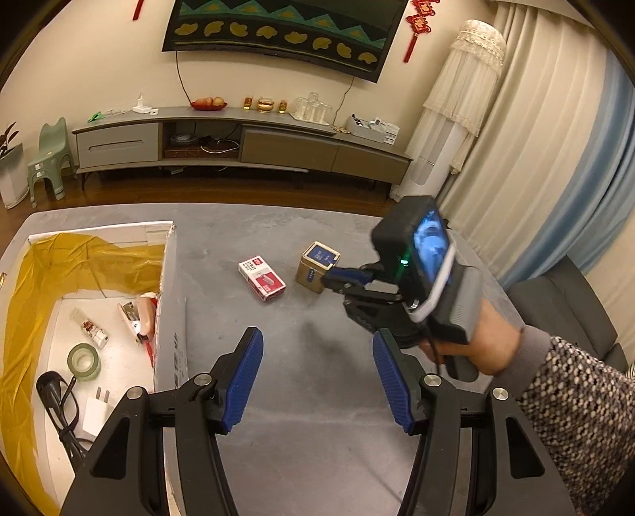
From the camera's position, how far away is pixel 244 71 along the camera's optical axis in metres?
1.104

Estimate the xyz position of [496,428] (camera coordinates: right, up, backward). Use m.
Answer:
(0.053, -0.048, -0.046)

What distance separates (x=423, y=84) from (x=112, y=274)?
2.189 metres

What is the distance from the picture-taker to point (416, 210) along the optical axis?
0.169 m

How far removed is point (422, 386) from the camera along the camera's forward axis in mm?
72

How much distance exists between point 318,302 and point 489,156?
1.834 meters

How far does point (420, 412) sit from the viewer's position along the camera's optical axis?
6.3 cm

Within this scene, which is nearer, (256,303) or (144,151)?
(256,303)

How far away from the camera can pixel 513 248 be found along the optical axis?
4.213ft

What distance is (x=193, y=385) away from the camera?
7.1 cm

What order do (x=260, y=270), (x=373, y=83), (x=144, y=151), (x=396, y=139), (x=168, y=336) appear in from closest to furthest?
1. (x=168, y=336)
2. (x=260, y=270)
3. (x=144, y=151)
4. (x=373, y=83)
5. (x=396, y=139)

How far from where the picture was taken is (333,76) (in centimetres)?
127.3

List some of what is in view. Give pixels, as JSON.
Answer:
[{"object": "tape roll", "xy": [83, 361]}, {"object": "plug", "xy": [95, 413]}, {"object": "cable", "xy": [59, 413]}]

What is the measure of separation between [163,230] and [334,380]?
0.252m

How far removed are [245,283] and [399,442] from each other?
0.294 meters

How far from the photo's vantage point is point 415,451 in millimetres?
216

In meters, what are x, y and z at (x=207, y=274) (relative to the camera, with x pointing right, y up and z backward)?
(-0.158, -0.008, -0.327)

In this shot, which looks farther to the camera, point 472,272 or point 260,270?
point 260,270
